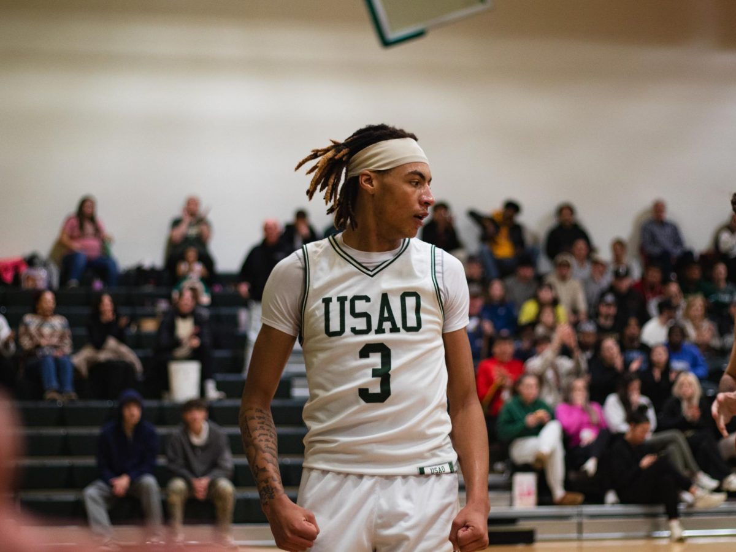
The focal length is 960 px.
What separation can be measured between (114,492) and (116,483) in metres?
0.09

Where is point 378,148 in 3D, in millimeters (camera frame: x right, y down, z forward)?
(36, -423, 3189)

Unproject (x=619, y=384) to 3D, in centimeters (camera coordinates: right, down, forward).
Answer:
(278, 120, 1063)

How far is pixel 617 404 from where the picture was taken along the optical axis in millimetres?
10648

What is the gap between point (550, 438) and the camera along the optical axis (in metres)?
9.80

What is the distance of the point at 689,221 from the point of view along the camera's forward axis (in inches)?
671

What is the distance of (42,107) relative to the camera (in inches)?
623

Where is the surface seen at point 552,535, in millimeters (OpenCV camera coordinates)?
(1858, 2618, 9711)

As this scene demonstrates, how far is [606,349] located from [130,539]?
10732mm

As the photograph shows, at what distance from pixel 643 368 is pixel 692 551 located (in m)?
3.12

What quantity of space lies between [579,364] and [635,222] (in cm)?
663

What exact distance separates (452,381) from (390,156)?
77 cm

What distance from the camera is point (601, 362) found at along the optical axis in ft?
37.5

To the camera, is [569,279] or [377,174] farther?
[569,279]

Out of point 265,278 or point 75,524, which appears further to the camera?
point 265,278

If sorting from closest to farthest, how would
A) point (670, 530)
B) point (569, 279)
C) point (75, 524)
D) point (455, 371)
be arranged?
1. point (75, 524)
2. point (455, 371)
3. point (670, 530)
4. point (569, 279)

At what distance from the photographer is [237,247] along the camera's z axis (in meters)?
16.0

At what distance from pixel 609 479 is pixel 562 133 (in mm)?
8521

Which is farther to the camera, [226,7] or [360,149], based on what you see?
[226,7]

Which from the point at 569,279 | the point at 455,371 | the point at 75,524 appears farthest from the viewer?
the point at 569,279

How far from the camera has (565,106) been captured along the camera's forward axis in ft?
56.2

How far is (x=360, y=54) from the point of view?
1666 centimetres

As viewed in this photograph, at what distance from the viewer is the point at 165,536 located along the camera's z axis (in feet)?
3.54
